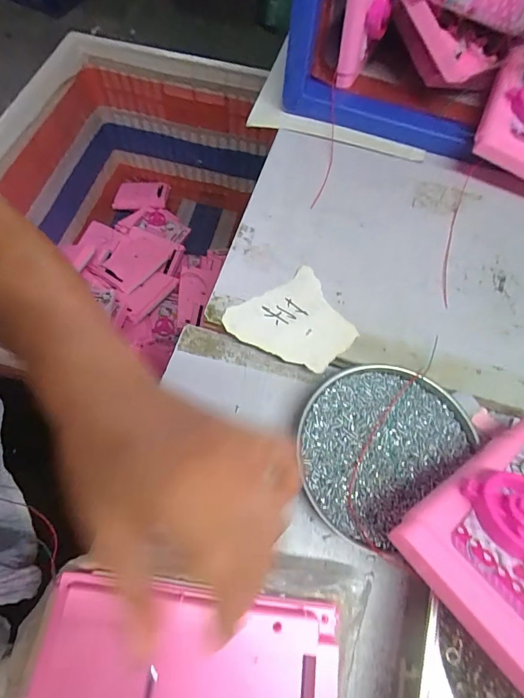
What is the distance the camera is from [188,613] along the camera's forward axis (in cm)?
20.8

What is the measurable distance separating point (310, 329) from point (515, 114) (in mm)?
314

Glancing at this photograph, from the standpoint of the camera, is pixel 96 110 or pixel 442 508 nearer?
pixel 442 508

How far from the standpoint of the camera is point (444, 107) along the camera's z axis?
442 millimetres

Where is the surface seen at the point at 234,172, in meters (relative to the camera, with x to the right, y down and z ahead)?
(-0.083, -0.527, 1.148)

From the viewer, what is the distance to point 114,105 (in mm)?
1045

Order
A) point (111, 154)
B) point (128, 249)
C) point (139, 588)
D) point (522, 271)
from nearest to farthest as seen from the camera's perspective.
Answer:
point (139, 588) < point (522, 271) < point (128, 249) < point (111, 154)

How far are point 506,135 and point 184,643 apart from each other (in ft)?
1.643

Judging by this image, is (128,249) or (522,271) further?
(128,249)

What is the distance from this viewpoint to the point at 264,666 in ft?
0.666

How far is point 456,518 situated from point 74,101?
1.280 metres

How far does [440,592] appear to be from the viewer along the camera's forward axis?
20.9 centimetres

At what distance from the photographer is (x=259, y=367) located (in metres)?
0.337

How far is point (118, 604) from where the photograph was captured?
20.9 cm

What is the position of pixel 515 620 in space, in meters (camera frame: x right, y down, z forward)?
(0.126, 0.135, 0.192)

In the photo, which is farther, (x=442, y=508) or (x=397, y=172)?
(x=397, y=172)

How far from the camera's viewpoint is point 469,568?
0.207 metres

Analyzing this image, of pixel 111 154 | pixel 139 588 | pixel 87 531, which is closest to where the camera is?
pixel 87 531

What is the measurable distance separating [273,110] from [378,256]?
9.70 inches

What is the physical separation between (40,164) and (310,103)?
96.2 cm

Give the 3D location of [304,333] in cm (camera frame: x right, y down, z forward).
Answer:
(3.6, -1.3, 33.0)

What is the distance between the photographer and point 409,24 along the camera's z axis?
409mm

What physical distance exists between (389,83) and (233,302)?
13.60 inches
